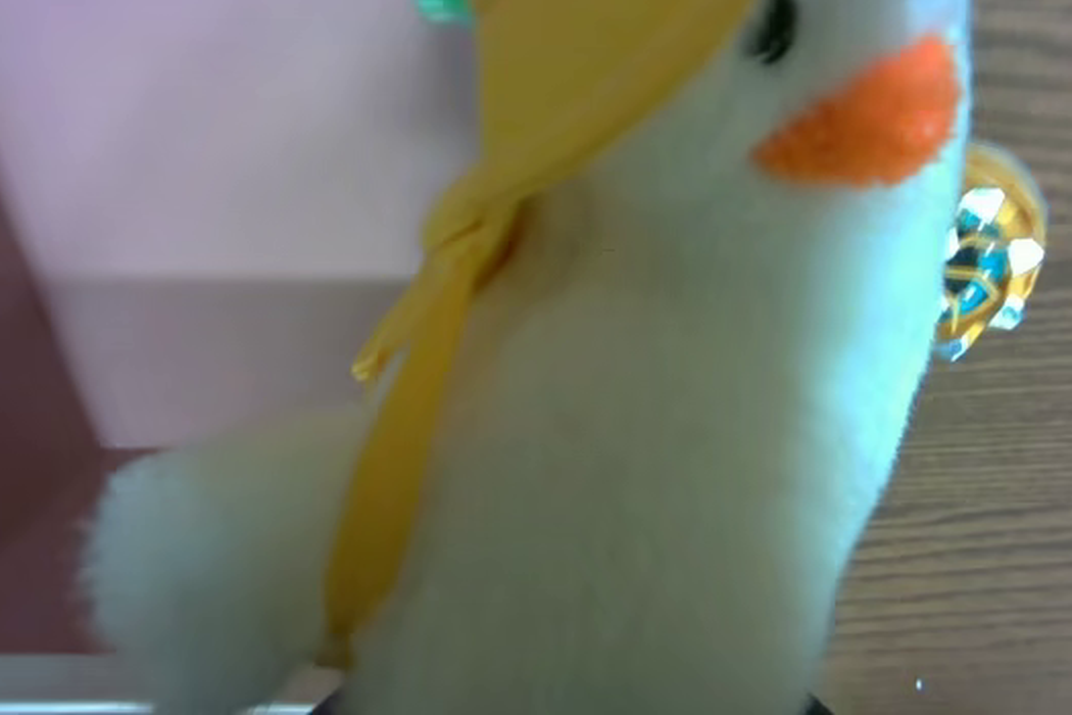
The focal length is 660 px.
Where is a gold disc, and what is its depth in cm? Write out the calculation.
Location: (993, 266)
Endpoints: (980, 336), (1014, 158)
Apparent size = sqrt((1014 - 980)^2 + (336 - 158)^2) = 181 px
True size: about 4.2 cm
Distance = focal length * true size / apparent size = 660 * 4.2 / 181 = 15.3 cm
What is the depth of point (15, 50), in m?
0.166
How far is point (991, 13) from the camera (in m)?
0.161
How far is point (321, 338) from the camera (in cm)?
20.0
